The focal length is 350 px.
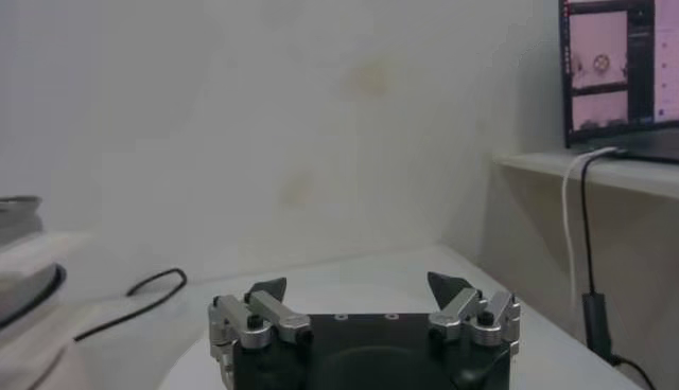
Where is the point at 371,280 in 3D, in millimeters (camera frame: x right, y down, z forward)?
(48, 128, 569)

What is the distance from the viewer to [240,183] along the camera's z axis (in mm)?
609

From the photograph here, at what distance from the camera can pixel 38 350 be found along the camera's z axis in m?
0.235

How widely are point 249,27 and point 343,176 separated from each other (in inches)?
11.44

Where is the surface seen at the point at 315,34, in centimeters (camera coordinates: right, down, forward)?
(-4.4, -27.9, 58.0)

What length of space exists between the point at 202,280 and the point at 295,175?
10.00 inches

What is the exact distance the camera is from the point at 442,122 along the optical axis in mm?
652

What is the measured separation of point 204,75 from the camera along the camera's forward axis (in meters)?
0.564

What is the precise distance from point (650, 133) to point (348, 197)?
568 mm

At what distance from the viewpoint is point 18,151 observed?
543 mm

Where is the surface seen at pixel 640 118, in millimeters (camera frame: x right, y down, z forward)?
(543, -152, 631)

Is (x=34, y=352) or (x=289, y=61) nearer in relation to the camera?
(x=34, y=352)

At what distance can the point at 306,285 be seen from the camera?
56.9cm

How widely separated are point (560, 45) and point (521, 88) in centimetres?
9.5

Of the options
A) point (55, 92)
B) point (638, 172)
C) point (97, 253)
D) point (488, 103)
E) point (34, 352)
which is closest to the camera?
point (34, 352)

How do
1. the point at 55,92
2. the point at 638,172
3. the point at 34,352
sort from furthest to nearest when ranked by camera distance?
the point at 55,92, the point at 638,172, the point at 34,352

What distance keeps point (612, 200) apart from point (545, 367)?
19.71 inches

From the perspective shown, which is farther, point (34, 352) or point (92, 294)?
point (92, 294)

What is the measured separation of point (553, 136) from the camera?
700 mm

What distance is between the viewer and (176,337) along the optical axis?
0.466m

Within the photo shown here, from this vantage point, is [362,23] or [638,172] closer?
[638,172]

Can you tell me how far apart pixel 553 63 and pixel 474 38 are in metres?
0.175

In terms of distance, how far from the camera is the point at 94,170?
56.7 centimetres
